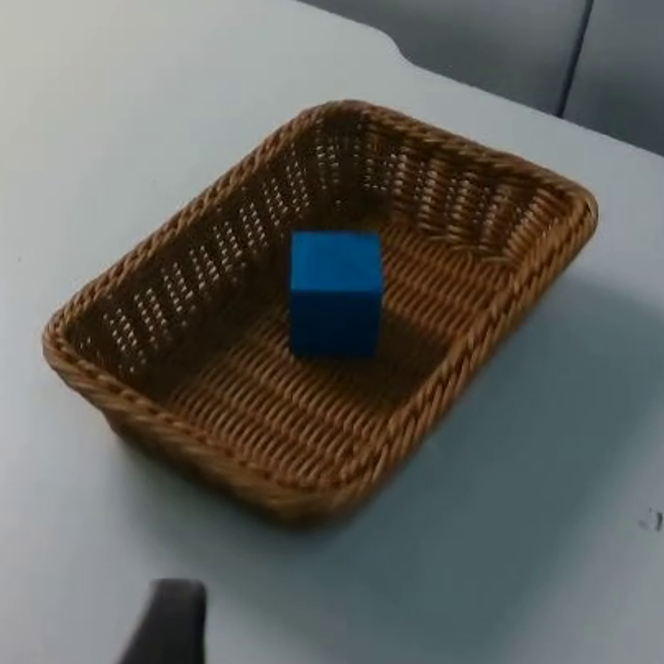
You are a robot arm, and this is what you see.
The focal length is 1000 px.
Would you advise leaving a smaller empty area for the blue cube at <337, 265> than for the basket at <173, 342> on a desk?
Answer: yes
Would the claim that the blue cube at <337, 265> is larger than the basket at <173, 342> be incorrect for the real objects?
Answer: yes
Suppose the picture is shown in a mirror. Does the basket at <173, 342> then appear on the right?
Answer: yes
